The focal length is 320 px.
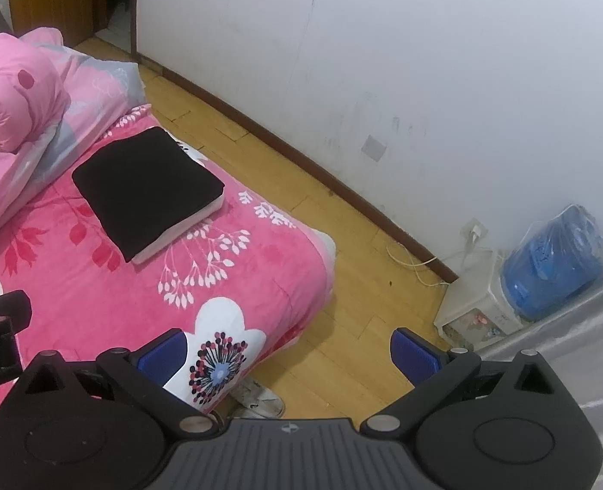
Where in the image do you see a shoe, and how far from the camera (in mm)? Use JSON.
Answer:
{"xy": [259, 403], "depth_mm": 837}

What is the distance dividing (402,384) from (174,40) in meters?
1.936

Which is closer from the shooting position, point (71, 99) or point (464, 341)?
point (71, 99)

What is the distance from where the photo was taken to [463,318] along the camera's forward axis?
42.18 inches

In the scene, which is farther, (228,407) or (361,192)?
(361,192)

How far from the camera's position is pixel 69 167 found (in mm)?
590

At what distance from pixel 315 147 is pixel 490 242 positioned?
819 millimetres

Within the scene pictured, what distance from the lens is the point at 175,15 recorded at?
4.124ft

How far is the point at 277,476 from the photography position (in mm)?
43

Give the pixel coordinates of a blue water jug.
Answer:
(555,257)

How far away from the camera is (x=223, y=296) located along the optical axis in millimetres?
545

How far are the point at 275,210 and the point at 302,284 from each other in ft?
0.573

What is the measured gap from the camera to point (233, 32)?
1172mm

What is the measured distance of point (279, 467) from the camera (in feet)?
0.148

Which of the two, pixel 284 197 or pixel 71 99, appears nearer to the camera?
pixel 71 99

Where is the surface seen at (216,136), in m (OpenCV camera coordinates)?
(-0.402, -0.523, 1.445)

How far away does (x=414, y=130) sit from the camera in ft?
3.351

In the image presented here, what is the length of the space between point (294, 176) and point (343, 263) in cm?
46.2

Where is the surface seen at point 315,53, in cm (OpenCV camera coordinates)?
(5.5, -71.0, 104.8)
